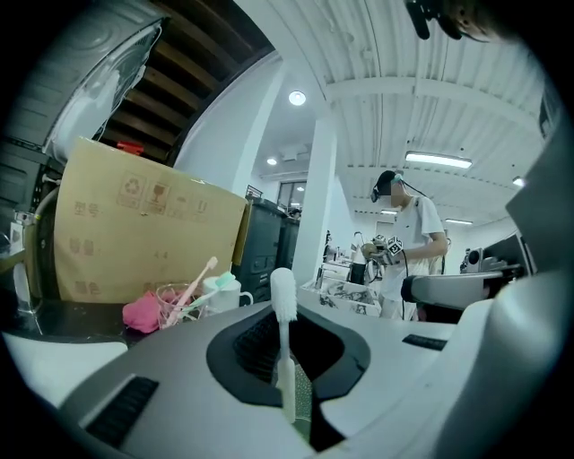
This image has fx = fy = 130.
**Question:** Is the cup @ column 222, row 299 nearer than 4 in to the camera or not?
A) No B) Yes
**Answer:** A

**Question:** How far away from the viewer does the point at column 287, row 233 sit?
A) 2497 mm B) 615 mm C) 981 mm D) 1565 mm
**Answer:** D

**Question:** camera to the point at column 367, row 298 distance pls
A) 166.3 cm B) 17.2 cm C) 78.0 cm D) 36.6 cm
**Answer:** C

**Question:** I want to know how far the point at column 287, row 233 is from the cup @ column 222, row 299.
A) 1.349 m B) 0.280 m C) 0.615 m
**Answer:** A

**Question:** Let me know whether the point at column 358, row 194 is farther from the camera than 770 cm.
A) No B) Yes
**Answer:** A

